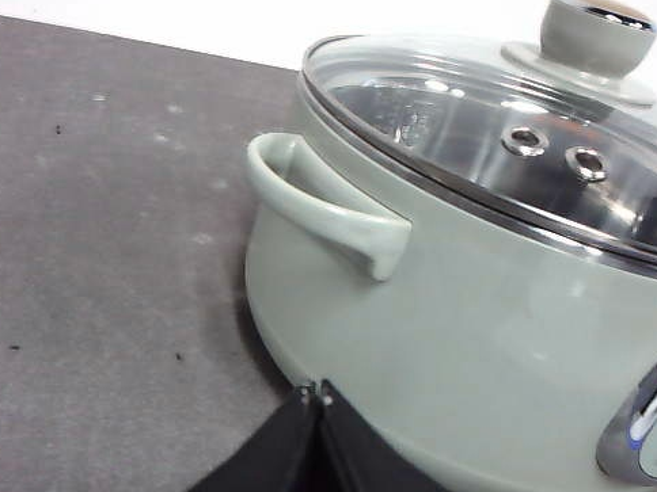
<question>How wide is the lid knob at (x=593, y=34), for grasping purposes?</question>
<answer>About 3.0 cm.</answer>
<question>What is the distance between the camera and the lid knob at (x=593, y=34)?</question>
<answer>About 24.7 cm.</answer>
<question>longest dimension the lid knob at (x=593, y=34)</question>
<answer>About 4.4 cm.</answer>
